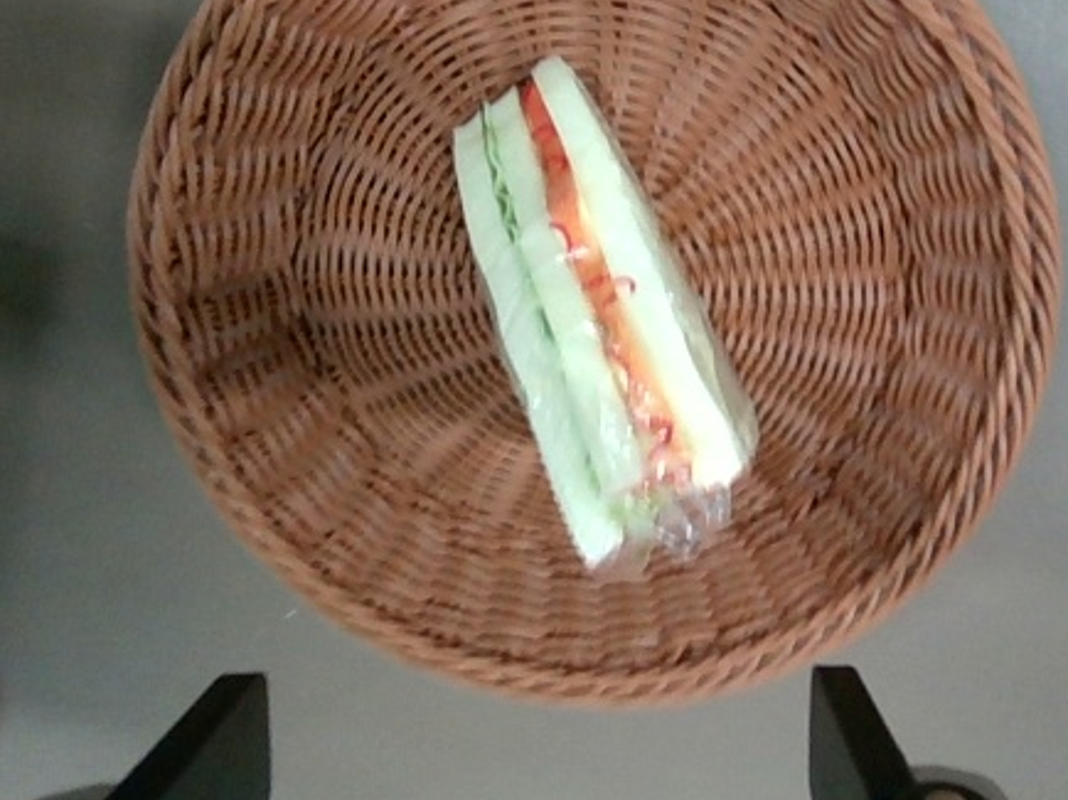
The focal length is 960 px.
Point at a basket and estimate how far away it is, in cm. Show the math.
Position in the image: (867, 72)
Endpoints: (134, 256), (1059, 256)
Span in the image = 1059 − 134 = 925 px
True span ≈ 28.8 cm
Depth = focal length × true span ÷ span in the image = 960 × 28.8 ÷ 925 = 29.9 cm
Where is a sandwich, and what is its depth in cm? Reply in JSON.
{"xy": [599, 321], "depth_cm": 25.9}
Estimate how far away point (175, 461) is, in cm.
37.7
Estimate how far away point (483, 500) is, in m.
0.369
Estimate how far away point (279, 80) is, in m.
0.301
